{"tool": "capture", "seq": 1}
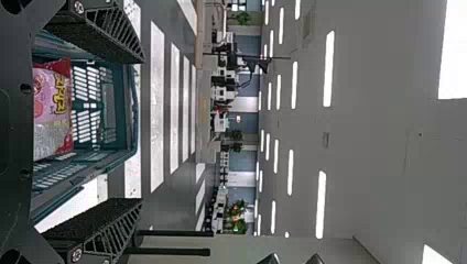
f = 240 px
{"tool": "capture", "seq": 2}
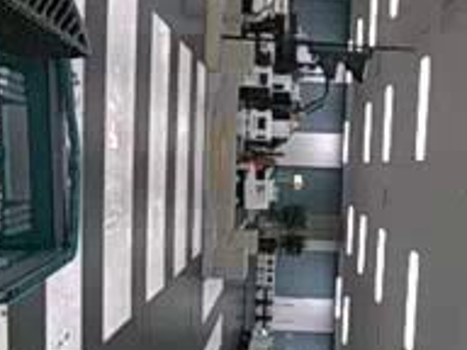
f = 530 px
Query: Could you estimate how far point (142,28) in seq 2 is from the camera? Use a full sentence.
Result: From the lens, point (142,28) in seq 2 is about 3.83 meters away.
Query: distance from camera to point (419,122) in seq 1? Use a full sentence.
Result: The range from the camera to point (419,122) in seq 1 is 2.05 meters.
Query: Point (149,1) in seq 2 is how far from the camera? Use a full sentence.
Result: Point (149,1) in seq 2 lies at roughly 3.99 meters from the camera.
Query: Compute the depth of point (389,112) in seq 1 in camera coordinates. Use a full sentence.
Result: The camera's distance to point (389,112) in seq 1 comes out to 2.45 meters.
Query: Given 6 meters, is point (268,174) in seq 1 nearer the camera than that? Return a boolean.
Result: false
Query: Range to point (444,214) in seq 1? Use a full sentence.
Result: The distance from the camera to point (444,214) in seq 1 is 1.78 meters.
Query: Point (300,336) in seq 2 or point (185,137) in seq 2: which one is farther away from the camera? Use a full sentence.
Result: Given point (300,336) in seq 2 and point (185,137) in seq 2, the farther one from the lens is point (300,336) in seq 2.
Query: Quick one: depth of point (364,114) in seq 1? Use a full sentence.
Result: Looking through the camera, point (364,114) in seq 1 is about 2.93 meters away.
